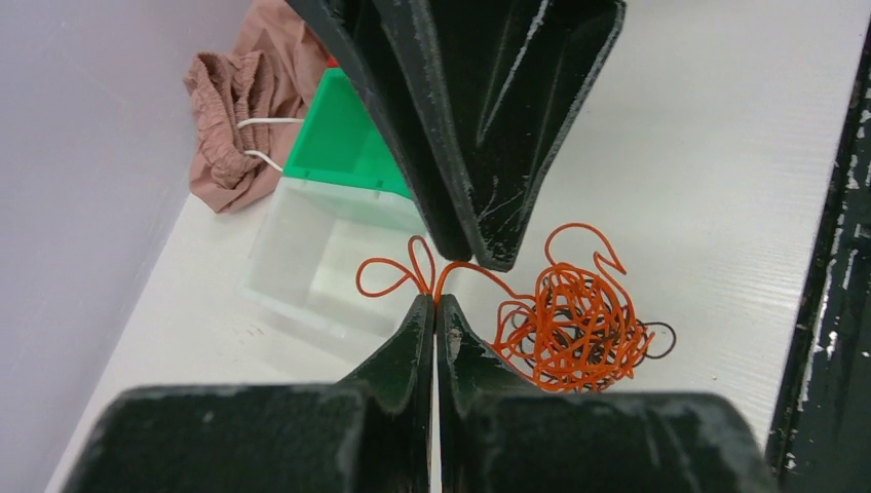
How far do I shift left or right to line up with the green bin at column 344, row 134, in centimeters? 10.0 centimeters left.
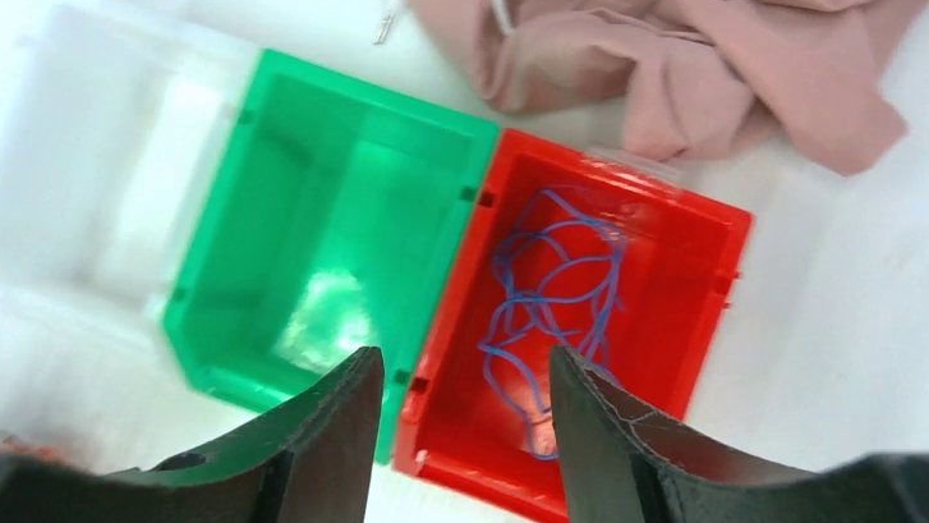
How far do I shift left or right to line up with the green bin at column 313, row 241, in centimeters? 9.2 centimeters left.
